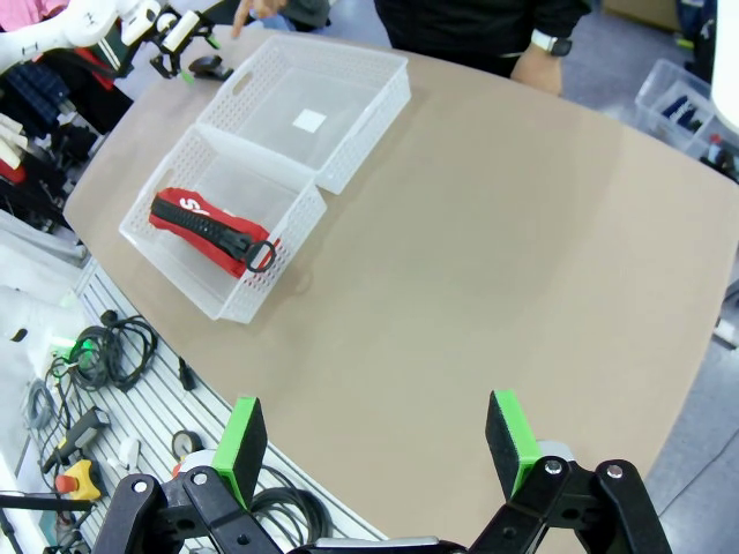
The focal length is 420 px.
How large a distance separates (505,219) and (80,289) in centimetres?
100.9

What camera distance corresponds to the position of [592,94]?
1492 mm

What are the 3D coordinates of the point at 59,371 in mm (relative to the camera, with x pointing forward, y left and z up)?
(748, 698, -193)

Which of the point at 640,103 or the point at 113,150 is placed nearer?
the point at 113,150

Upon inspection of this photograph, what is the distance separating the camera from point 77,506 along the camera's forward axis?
0.566 metres

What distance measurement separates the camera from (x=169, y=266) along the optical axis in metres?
0.572

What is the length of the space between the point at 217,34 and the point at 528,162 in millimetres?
804

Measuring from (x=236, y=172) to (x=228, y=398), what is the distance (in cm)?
35.6

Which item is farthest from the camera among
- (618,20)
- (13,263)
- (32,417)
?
(618,20)

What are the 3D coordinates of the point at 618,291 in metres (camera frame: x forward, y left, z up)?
(0.414, -0.279, -0.007)

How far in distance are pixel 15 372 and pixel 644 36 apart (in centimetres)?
286.1

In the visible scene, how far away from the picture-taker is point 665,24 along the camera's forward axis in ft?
4.667

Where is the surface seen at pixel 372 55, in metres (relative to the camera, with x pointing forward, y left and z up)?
(0.548, -0.004, 0.333)

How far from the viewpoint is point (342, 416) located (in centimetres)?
46.7

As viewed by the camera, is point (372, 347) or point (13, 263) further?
point (13, 263)

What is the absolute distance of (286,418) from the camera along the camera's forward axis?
19.10 inches

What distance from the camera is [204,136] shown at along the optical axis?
629 millimetres

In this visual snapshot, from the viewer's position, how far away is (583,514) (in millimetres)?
86

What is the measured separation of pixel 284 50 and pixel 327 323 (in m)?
0.495

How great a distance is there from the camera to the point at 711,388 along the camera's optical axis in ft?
3.290

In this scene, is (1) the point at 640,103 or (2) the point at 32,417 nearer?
(2) the point at 32,417

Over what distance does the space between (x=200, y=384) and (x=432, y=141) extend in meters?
0.563

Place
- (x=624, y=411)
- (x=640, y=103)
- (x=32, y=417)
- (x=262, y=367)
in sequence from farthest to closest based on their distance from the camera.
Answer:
(x=640, y=103)
(x=32, y=417)
(x=262, y=367)
(x=624, y=411)
